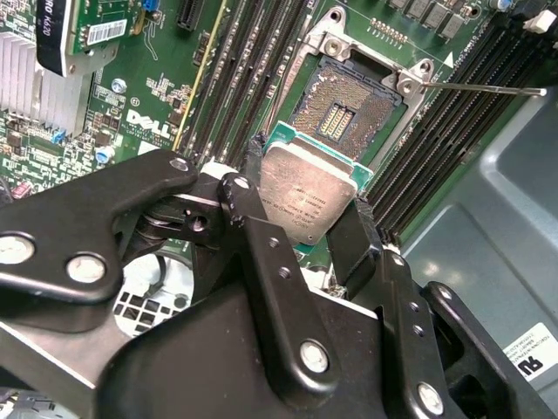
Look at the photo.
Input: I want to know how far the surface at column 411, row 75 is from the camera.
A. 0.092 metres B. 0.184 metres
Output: B.
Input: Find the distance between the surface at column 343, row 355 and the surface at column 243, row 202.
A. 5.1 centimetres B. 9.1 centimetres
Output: A.
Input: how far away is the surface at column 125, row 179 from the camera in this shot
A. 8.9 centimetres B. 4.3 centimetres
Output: A.
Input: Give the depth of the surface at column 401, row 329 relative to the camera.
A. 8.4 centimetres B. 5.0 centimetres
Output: A.
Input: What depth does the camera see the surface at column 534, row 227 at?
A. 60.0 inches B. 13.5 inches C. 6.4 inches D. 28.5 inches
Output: C.
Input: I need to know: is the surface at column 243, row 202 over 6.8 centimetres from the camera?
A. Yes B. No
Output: A.
